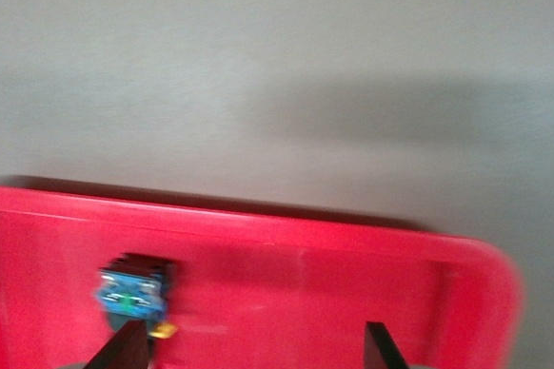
I'm teleoperating. How do I nudge the gripper in its own frame to get to the button near 135,291?
Options: left 6.9 cm, then up 1.1 cm, then forward 3.9 cm | right 6.9 cm, then up 1.1 cm, then forward 3.9 cm
-> left 6.9 cm, then up 1.1 cm, then forward 3.9 cm
distance camera the red tray near 258,223
Options: 18.8 cm | 168.7 cm | 81.2 cm | 39.1 cm
-> 18.8 cm
